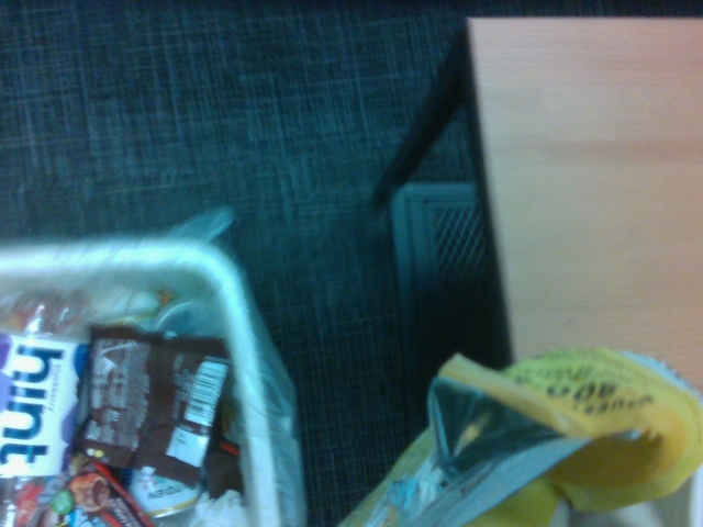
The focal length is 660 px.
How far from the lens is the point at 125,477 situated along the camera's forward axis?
46.5cm

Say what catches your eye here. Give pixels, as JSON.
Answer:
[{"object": "white-and-purple packaging", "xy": [40, 405]}]

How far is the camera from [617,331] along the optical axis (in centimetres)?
41.0
